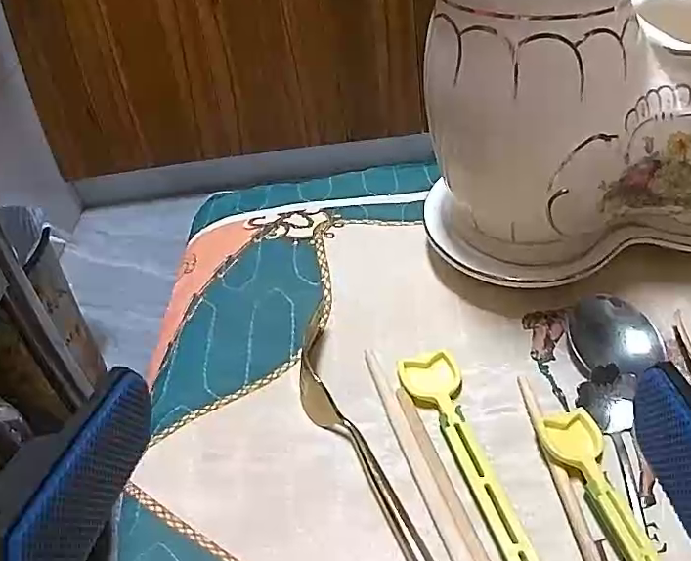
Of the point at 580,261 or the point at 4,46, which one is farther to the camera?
the point at 4,46

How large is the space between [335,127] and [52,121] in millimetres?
611

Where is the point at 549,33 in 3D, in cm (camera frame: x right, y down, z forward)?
(7.0, -8.4, 18.5)

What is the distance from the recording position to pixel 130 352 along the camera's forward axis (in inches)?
39.01

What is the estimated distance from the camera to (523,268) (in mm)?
261

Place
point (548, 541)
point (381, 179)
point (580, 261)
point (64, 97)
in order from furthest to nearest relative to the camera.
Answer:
1. point (64, 97)
2. point (381, 179)
3. point (580, 261)
4. point (548, 541)

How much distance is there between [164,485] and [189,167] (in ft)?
3.61

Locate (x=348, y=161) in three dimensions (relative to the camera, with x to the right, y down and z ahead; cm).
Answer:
(0.5, -24.8, 124.3)

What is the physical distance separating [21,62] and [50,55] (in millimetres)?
71

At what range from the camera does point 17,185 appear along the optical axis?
3.437ft

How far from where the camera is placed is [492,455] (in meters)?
0.22

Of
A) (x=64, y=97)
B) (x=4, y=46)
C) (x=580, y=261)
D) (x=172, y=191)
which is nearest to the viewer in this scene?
(x=580, y=261)

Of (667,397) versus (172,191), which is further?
(172,191)

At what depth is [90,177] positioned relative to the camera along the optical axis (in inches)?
49.05

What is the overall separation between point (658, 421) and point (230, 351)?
201 mm

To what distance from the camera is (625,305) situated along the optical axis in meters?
0.25

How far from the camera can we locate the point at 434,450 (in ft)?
0.73

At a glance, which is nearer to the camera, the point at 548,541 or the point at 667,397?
the point at 667,397

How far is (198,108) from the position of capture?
1.14 metres

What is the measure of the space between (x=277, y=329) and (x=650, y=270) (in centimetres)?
18.4

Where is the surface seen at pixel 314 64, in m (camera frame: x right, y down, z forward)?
(-0.063, -0.407, 1.085)

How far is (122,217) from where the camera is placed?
1.28 m

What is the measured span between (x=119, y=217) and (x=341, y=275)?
3.663 ft
